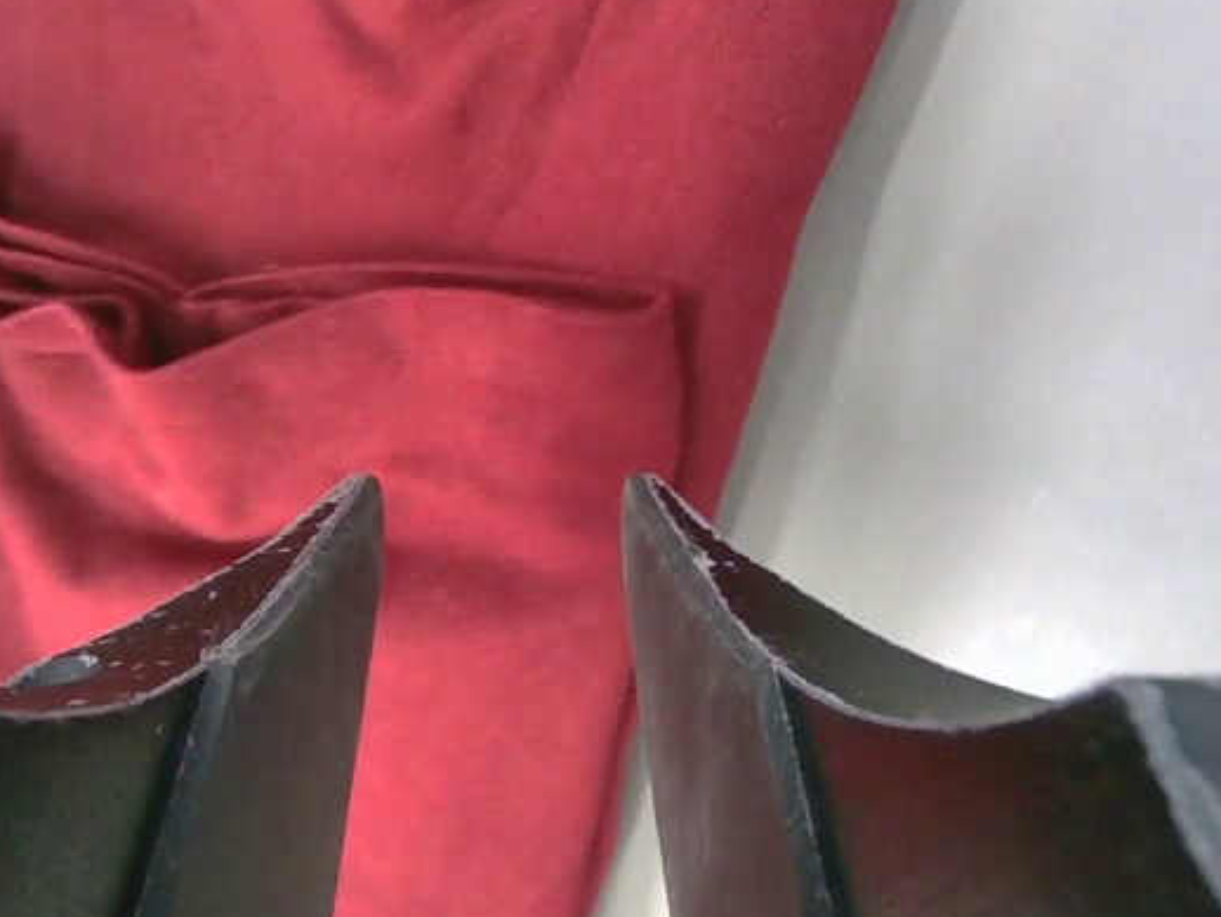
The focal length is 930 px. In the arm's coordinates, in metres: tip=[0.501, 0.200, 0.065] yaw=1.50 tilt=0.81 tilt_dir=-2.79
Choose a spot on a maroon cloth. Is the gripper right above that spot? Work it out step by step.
Maroon cloth: at (359, 60)
Where the gripper would land: (553, 464)
Offset right in the picture ≈ -0.044 m
Offset up in the picture ≈ 0.076 m
Picture right, in the arm's axes = (cos(yaw), sin(yaw)) = (cos(1.50), sin(1.50)) = (0.071, 0.997)
Picture up, in the arm's axes = (-sin(yaw), cos(yaw)) = (-0.997, 0.071)
Move = offset right · picture right + offset up · picture up = -0.044 · (0.071, 0.997) + 0.076 · (-0.997, 0.071) = (-0.079, -0.038) m
Target = tip + move = (0.501, 0.200) + (-0.079, -0.038) = (0.422, 0.162) m
Length of the move = √((-0.079)² + (-0.038)²) = 0.088 m
Lined up (within 0.02 m)? 0.088 ≥ 0.02, so no
